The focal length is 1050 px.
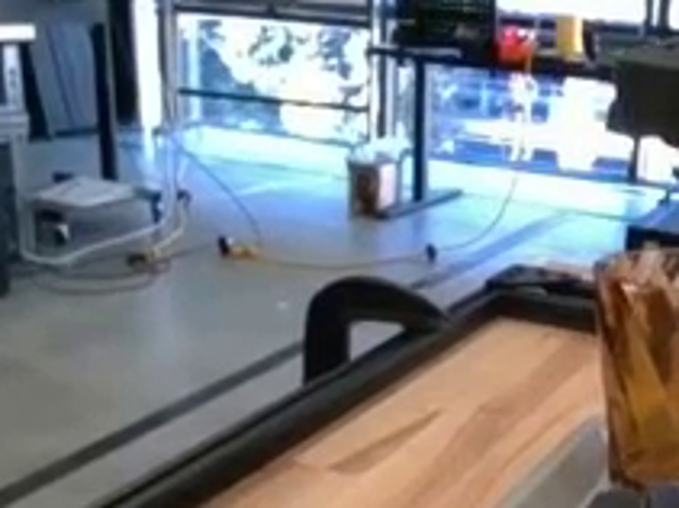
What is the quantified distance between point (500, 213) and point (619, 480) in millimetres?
3961

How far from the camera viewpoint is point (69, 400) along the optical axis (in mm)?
2936

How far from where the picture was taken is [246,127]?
16.371ft

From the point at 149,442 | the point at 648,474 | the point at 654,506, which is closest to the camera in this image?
the point at 654,506

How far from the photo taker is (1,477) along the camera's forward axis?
8.197ft

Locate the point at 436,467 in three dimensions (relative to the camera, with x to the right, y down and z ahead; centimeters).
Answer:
(5.3, 11.5, 55.5)

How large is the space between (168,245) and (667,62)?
406.2cm

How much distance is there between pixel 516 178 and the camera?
177.52 inches

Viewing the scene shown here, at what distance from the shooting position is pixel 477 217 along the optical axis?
4458 mm

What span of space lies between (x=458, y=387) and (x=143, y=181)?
4.121m

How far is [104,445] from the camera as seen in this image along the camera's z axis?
8.716 ft

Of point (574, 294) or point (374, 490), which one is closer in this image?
point (374, 490)

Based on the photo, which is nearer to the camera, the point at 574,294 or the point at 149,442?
the point at 574,294

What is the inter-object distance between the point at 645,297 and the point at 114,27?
431.2 centimetres

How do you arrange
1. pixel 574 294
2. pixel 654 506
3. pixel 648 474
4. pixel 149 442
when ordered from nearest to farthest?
pixel 654 506 < pixel 648 474 < pixel 574 294 < pixel 149 442

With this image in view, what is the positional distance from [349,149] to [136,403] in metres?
2.200

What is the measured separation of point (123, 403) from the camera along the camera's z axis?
2904 millimetres

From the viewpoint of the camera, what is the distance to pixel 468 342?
2.459 ft

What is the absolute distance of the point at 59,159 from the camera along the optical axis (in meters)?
4.525

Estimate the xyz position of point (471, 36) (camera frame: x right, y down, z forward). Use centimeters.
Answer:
(51.6, -82.2, 403.2)

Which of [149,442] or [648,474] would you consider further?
[149,442]

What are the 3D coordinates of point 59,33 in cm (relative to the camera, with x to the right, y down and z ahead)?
(-104.8, -84.1, 441.3)

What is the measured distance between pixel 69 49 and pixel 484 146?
1698 mm
